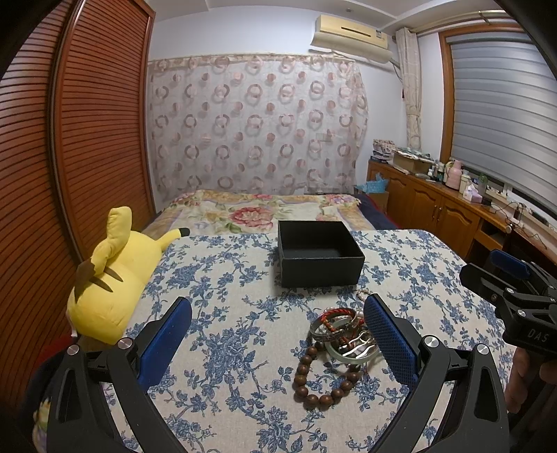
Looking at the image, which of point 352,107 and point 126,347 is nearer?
point 126,347

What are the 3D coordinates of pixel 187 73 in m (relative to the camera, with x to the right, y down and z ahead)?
(-0.906, -1.629, 1.528)

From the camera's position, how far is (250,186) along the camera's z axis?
2205mm

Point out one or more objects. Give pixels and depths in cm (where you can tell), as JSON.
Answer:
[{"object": "red braided bracelet", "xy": [336, 319]}, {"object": "wooden bead bracelet", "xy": [315, 378]}, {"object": "yellow plush toy", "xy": [111, 279], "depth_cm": 43.2}]

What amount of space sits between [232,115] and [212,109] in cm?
21.2

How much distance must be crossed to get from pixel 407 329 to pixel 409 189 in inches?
75.85

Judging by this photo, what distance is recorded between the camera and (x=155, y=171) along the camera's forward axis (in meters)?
1.961

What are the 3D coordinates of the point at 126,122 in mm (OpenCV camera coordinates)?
(-796, -600, 789)

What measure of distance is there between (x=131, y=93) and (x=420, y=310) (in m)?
1.448

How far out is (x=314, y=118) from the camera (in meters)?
1.934

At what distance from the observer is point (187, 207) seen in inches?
49.54

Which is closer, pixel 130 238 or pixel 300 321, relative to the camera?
pixel 300 321

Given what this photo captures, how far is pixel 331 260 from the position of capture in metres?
0.303

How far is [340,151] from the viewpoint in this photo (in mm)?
2106

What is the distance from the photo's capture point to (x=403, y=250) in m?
0.428

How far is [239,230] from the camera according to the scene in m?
1.081

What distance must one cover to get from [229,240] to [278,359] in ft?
0.947

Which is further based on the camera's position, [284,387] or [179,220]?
[179,220]
